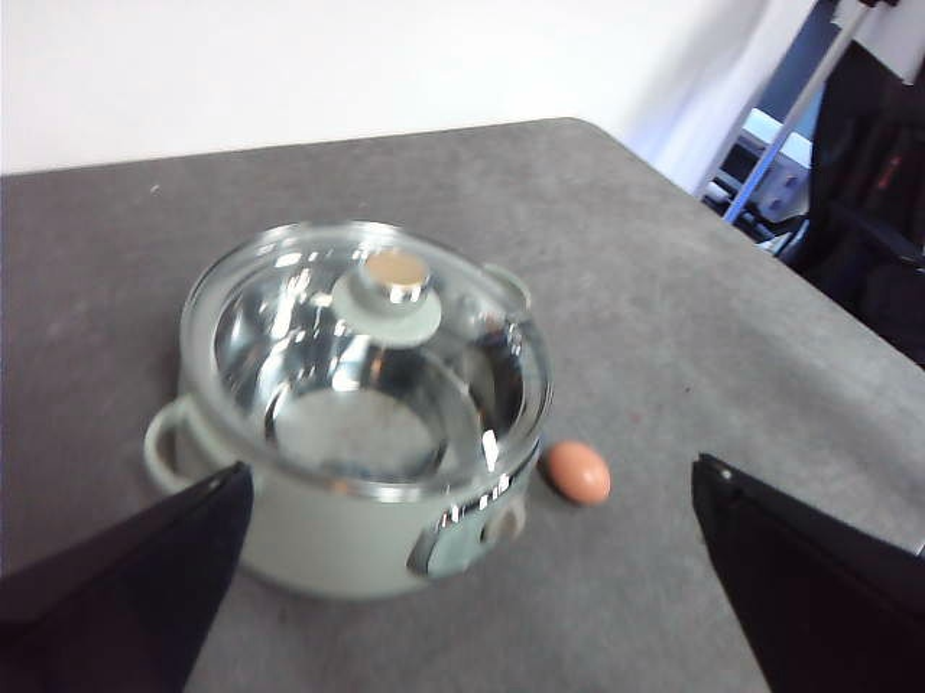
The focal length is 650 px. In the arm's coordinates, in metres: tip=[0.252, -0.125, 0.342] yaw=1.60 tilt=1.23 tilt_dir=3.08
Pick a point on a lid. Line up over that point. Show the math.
Lid: at (370, 361)
Spot straight below the gripper: below the picture
Offset right in the picture ~ -0.021 m
Offset up in the picture ~ 0.313 m
Picture right, in the arm's axes = (cos(yaw), sin(yaw)) = (cos(1.60), sin(1.60)) = (-0.029, 1.000)
Picture up, in the arm's axes = (-sin(yaw), cos(yaw)) = (-1.000, -0.029)
Move = offset right * picture right + offset up * picture up = -0.021 * (-0.029, 1.000) + 0.313 * (-1.000, -0.029) = (-0.312, -0.030) m
New position = tip + move = (0.252, -0.125) + (-0.312, -0.030) = (-0.060, -0.155) m
Length of the move = sqrt((-0.312)**2 + (-0.030)**2) = 0.313 m
Already lined up (within 0.02 m)? 0.313 >= 0.02, so no
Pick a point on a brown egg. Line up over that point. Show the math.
Brown egg: at (575, 469)
Spot straight below the gripper: below the picture
Offset right in the picture ~ 0.158 m
Offset up in the picture ~ 0.257 m
Picture right, in the arm's axes = (cos(yaw), sin(yaw)) = (cos(1.60), sin(1.60)) = (-0.029, 1.000)
Picture up, in the arm's axes = (-sin(yaw), cos(yaw)) = (-1.000, -0.029)
Move = offset right * picture right + offset up * picture up = 0.158 * (-0.029, 1.000) + 0.257 * (-1.000, -0.029) = (-0.262, 0.151) m
New position = tip + move = (0.252, -0.125) + (-0.262, 0.151) = (-0.010, 0.026) m
Length of the move = sqrt((-0.262)**2 + 0.151**2) = 0.302 m
Already lined up (within 0.02 m)? 0.302 >= 0.02, so no
